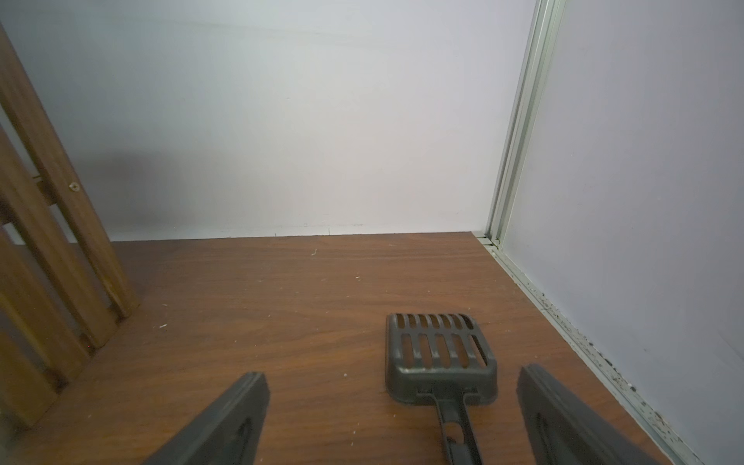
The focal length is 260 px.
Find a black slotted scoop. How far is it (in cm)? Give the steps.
Pixel: (440, 364)
Opposite edges: (386, 388), (497, 389)
Span in the image = √((497 − 386)² + (389 − 388)²) = 111 px
True span ≈ 9.0 cm
Distance = focal length × true span ÷ span in the image = 260 × 9.0 ÷ 111 = 21.1 cm
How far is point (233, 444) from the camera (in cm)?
7.9
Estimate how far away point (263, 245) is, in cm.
46.1
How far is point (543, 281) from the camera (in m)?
0.432
